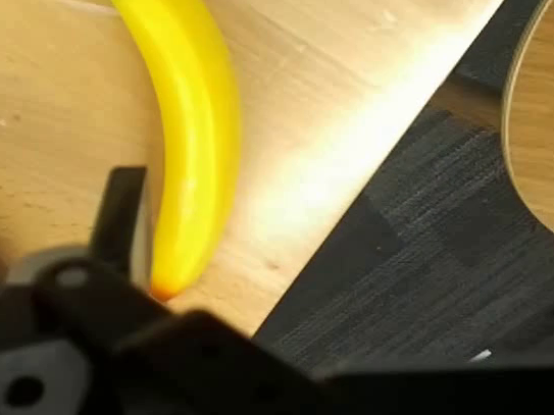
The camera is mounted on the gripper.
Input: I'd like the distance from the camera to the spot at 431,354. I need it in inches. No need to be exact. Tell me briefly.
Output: The estimated depth of the spot at 431,354 from the camera is 59 inches.
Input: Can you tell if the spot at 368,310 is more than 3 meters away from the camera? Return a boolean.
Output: False
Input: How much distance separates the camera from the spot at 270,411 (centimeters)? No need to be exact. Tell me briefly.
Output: Relative to the camera, the spot at 270,411 sits at a depth of 8 centimeters.
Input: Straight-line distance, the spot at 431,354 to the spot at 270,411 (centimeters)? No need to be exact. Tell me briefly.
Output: The straight-line distance between the spot at 431,354 and the spot at 270,411 is 149 centimeters.
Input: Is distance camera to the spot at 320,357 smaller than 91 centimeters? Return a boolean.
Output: False
